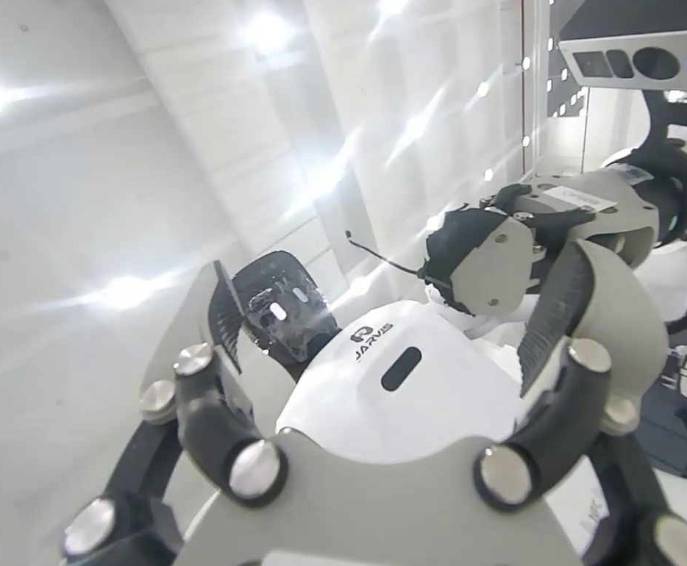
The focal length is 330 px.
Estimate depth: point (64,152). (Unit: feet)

10.7 ft

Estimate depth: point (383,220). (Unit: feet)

17.7 ft

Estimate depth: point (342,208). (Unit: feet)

16.9 ft

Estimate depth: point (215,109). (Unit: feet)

12.5 ft

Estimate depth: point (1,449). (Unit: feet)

10.5 ft

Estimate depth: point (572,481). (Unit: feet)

1.1 ft

